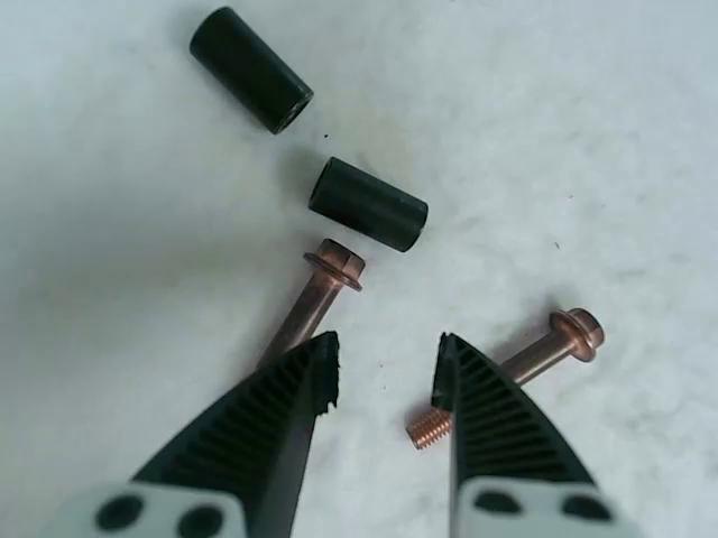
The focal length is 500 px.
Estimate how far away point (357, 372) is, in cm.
16.6
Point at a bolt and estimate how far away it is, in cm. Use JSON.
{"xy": [304, 314], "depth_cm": 15.7}
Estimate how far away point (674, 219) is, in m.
0.198
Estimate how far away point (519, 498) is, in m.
0.075
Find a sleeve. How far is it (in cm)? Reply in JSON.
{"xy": [368, 204], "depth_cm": 15.1}
